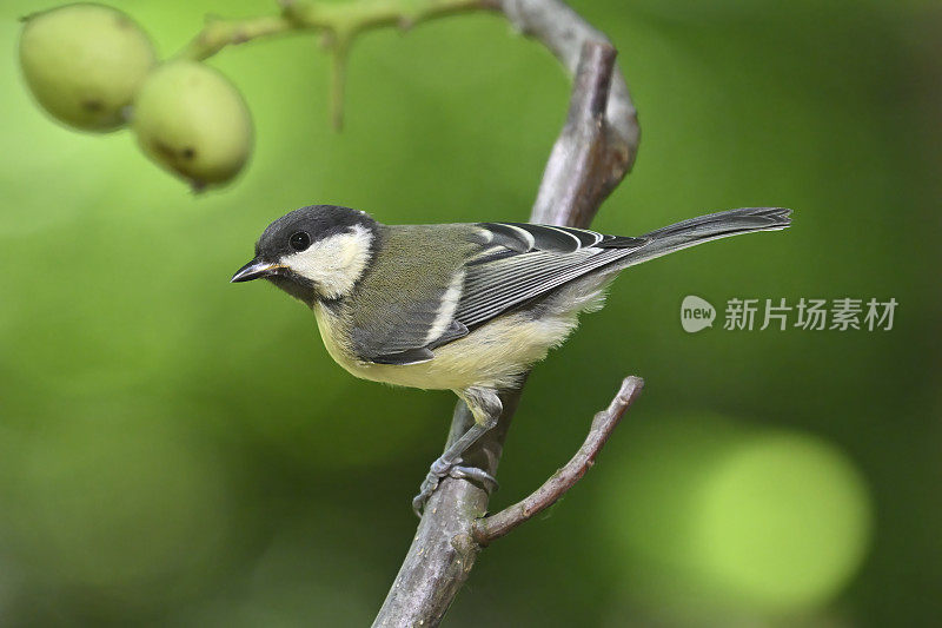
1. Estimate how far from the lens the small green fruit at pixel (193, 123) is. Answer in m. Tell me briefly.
I'd estimate 0.321 m.
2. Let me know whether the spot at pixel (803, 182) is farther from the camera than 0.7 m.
No.
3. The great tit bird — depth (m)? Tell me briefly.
It's about 0.337 m away.
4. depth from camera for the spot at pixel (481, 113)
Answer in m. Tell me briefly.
It's roughly 0.440 m from the lens.
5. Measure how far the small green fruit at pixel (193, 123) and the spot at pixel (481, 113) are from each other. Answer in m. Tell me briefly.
0.138 m or so.
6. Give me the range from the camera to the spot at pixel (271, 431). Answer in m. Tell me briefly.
The camera is 0.428 m from the spot at pixel (271, 431).
